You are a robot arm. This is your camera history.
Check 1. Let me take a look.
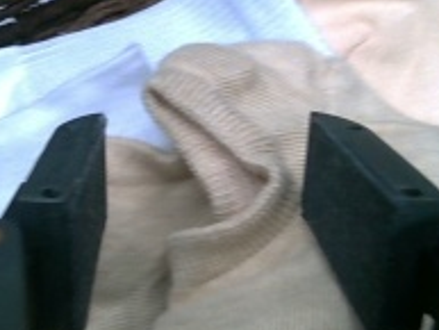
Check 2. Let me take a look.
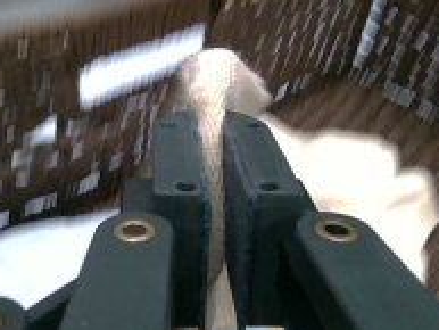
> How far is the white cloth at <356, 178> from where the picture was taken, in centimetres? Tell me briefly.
It's 27.2 cm away.
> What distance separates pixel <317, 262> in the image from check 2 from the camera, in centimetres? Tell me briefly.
6.8 cm from the camera.
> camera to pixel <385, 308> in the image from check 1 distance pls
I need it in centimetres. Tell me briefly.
The depth is 7.8 cm.
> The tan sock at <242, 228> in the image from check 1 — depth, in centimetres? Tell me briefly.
It's 10.5 cm away.
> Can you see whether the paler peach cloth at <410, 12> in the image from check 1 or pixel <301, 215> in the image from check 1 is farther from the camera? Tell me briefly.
The paler peach cloth at <410, 12> in the image from check 1 is the farther one.
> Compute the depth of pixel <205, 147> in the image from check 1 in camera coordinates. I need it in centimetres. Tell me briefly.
The depth is 10.9 cm.
